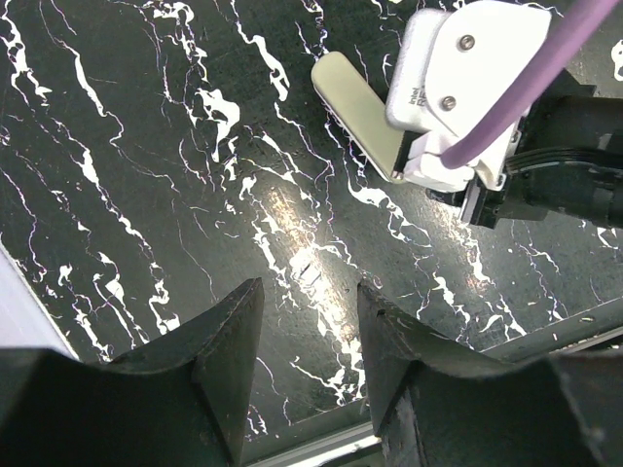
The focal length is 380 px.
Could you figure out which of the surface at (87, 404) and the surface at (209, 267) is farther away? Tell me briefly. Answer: The surface at (209, 267).
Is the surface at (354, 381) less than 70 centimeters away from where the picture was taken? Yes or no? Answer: yes
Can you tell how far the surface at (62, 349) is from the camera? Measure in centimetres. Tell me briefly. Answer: Somewhere near 36.4 centimeters.
